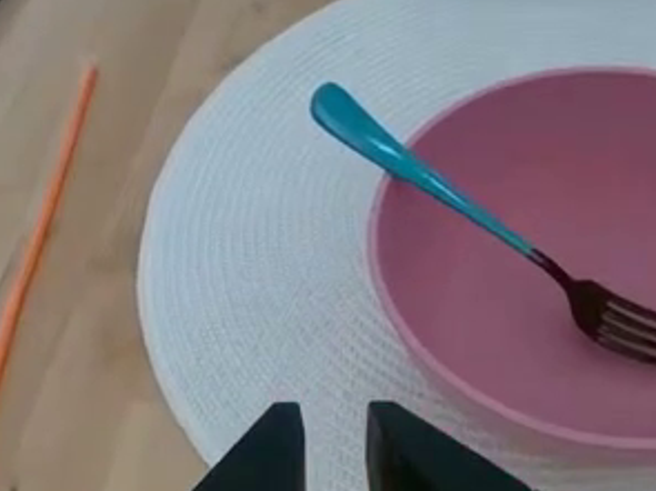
camera to the point at (414, 252) distance pls
(Unit: cm)
26.6 cm
How far into the scene is the point at (434, 134), counting from the camera? (Unit: cm)
27.3 cm
Give me the range from the camera to the point at (403, 427). (Unit: cm)
9.5 cm
What distance is the point at (165, 5) from the camera at? (Unit: cm)
47.2 cm
